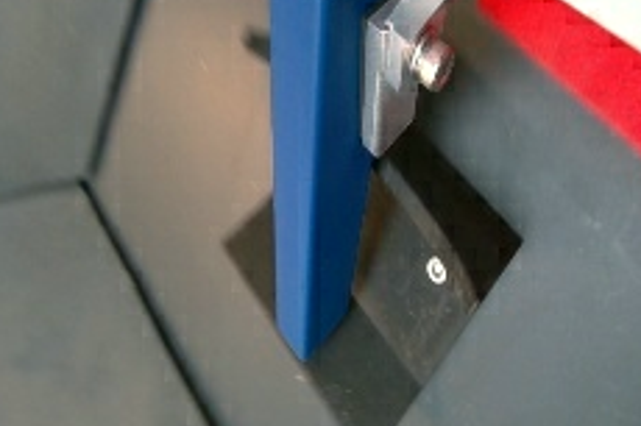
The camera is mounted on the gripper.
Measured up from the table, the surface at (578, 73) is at 51 mm.
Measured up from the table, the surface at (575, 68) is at 50 mm.
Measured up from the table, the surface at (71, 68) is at 28 mm.
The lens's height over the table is 211 mm.
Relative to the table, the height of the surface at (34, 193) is 29 mm.
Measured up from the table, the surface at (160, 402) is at 22 mm.
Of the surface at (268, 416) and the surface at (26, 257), the surface at (26, 257) is higher.
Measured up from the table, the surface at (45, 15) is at 44 mm.
